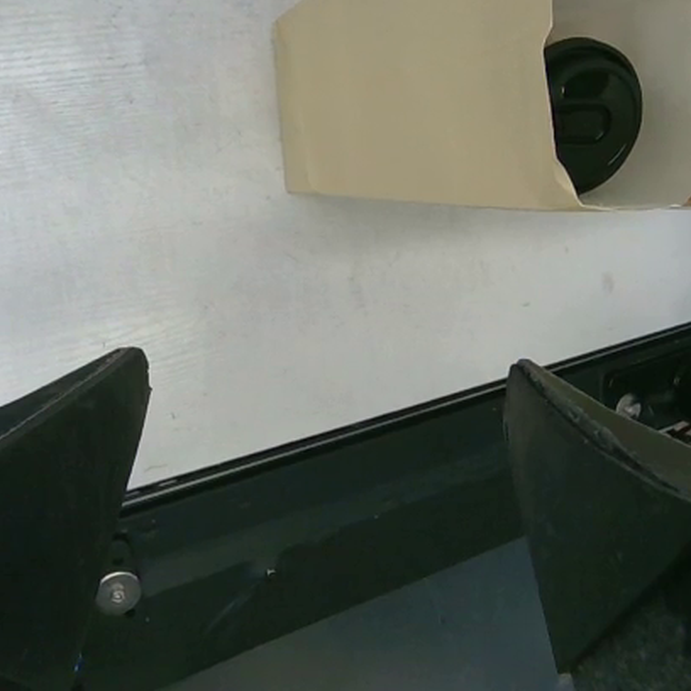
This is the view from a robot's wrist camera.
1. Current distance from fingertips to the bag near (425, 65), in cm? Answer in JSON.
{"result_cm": 15.4}
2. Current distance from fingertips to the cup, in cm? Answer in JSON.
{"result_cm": 29.5}
